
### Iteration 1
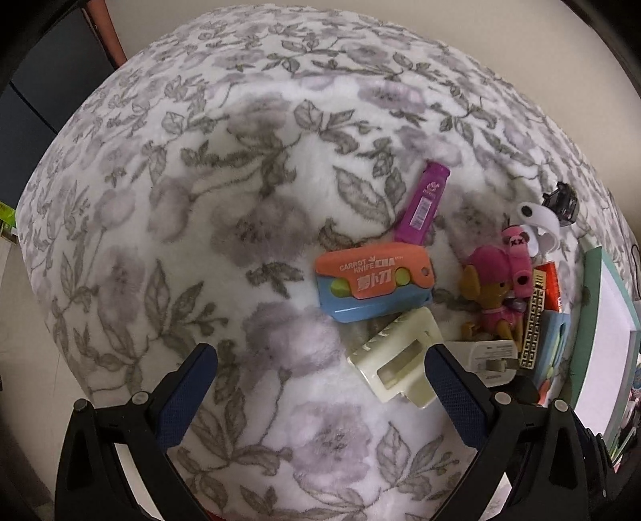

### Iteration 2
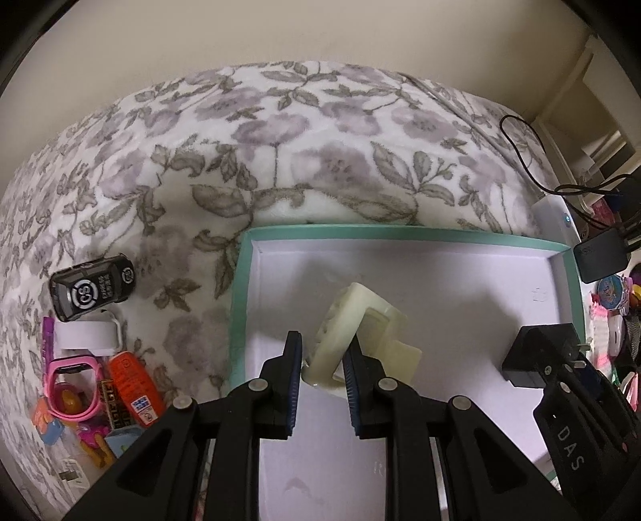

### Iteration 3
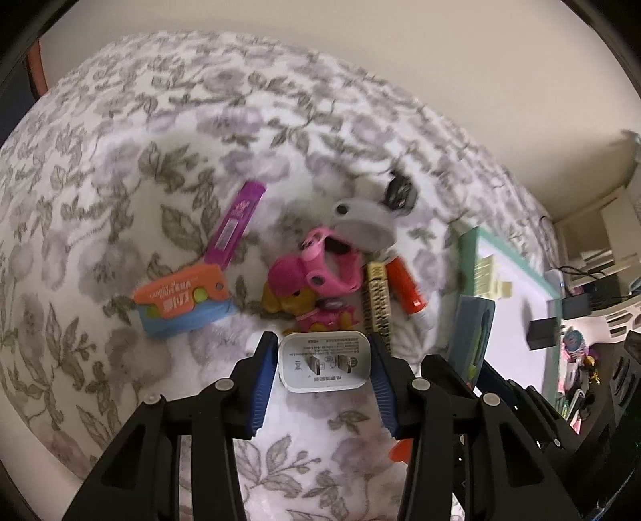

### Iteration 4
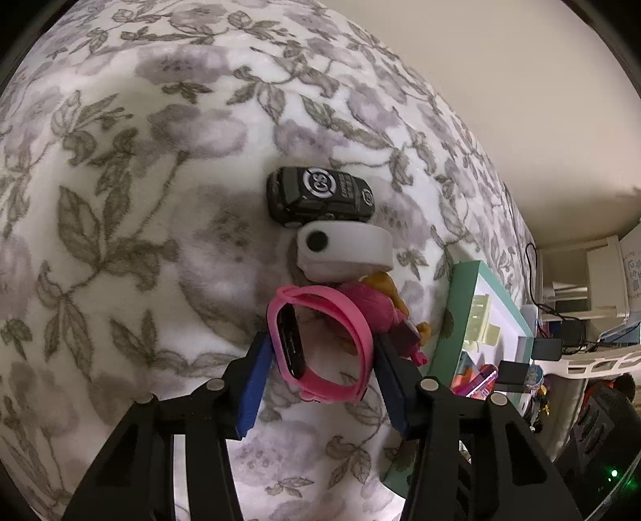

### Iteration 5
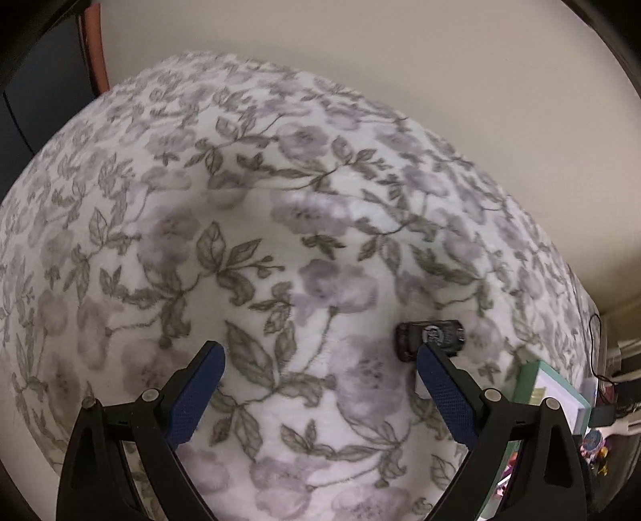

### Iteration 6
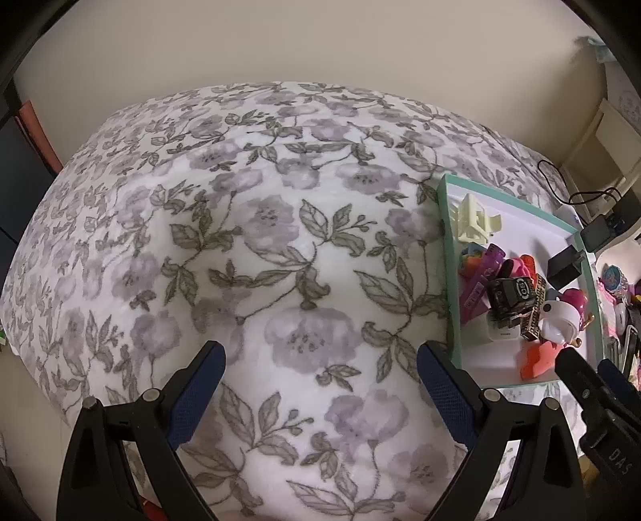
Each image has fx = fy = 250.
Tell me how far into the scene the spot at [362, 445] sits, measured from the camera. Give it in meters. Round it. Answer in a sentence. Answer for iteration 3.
The depth is 0.17 m.
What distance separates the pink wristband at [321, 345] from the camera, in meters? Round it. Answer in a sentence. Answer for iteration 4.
That's 0.15 m.
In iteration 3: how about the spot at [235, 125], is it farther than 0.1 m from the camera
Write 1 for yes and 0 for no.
1
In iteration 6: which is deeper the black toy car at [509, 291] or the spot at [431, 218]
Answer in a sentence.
I'd go with the spot at [431, 218].
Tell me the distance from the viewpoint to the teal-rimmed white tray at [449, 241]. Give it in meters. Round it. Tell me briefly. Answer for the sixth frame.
Looks like 0.22 m.
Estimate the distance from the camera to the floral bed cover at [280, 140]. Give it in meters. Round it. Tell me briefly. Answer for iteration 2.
Roughly 0.19 m from the viewpoint.
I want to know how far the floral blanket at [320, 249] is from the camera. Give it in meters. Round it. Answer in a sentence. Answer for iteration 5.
Its depth is about 0.21 m.
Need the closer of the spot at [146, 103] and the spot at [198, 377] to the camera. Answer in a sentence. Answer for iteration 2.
The closer one is the spot at [198, 377].
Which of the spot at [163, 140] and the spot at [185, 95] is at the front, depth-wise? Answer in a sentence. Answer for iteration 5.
The spot at [163, 140] sits closer.
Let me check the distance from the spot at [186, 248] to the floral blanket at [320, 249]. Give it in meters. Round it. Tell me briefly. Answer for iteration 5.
Estimated: 0.12 m.
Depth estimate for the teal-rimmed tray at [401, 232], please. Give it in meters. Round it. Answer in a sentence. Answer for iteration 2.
It's about 0.14 m away.
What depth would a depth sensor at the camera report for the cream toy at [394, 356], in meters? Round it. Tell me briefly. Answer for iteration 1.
About 0.12 m from the camera.
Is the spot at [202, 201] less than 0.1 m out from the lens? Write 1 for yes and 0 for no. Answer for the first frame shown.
0
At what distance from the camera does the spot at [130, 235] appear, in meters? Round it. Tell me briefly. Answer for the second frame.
0.16 m.
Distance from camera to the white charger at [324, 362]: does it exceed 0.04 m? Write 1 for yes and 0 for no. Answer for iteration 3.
1
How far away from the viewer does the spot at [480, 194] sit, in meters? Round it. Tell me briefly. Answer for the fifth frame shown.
0.30 m, roughly.
